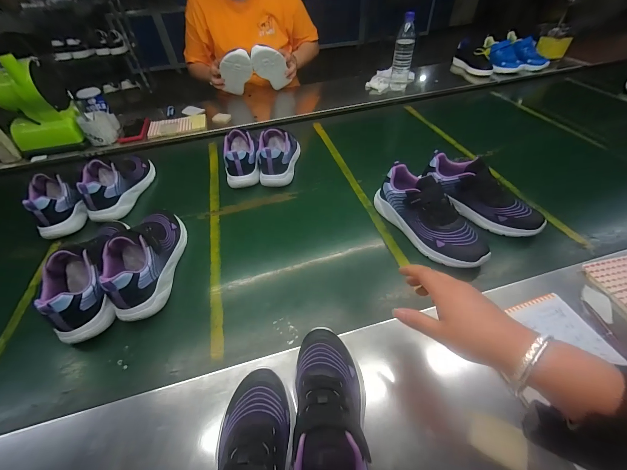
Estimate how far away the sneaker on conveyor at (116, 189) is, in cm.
68.1
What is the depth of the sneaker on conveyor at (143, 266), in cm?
51.5
